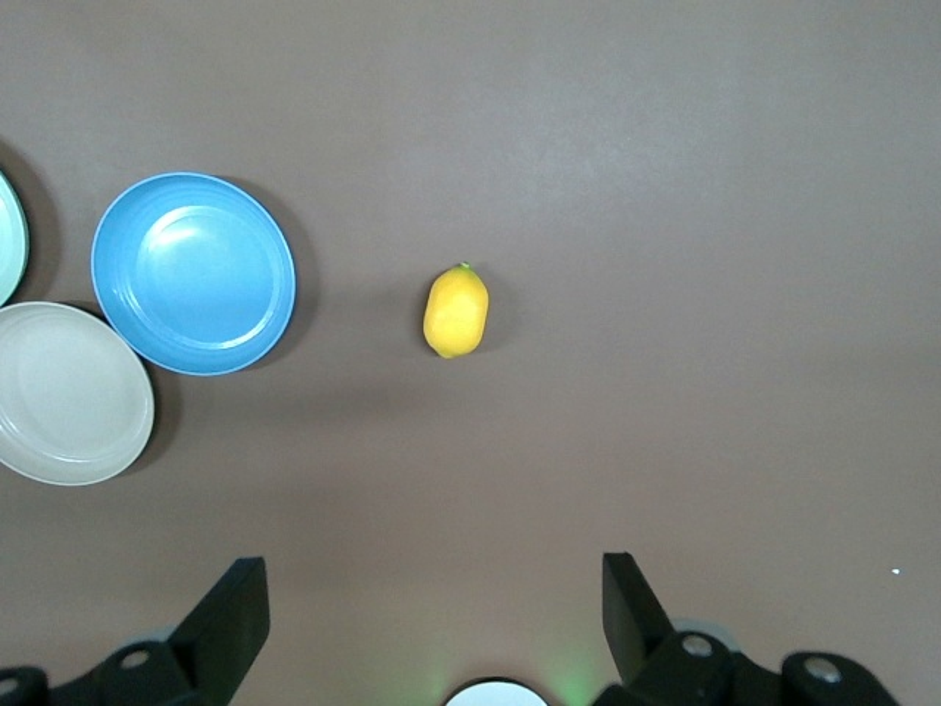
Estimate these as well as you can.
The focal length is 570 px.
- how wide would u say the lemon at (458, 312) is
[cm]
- Something like 5.8cm.
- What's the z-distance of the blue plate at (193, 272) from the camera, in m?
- Its depth is about 0.563m.
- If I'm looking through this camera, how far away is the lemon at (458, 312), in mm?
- Estimated at 506mm.
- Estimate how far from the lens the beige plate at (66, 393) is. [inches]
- 23.2in from the camera.
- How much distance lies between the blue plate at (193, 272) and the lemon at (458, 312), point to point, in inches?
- ~10.8in
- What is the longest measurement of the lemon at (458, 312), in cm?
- 9.1cm or so.
